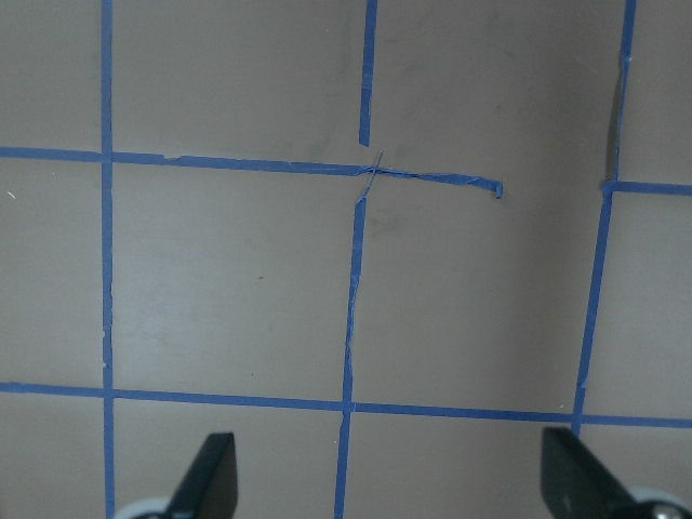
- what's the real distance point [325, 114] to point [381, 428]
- About 12.4 inches.
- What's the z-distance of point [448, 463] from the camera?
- About 20.3 inches.
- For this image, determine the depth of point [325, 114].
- About 18.3 inches.
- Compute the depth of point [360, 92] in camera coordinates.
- About 18.2 inches.
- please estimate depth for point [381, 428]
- About 20.1 inches.
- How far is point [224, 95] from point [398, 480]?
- About 16.4 inches.
